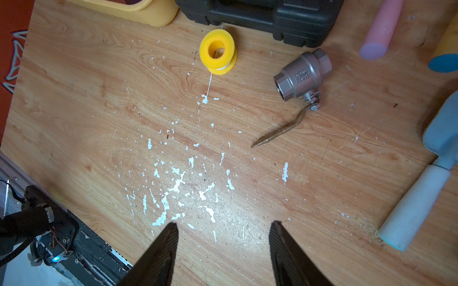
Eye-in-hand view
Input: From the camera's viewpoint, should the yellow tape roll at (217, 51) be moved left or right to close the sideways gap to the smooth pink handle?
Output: right
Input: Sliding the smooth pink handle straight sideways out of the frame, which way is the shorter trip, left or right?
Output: right
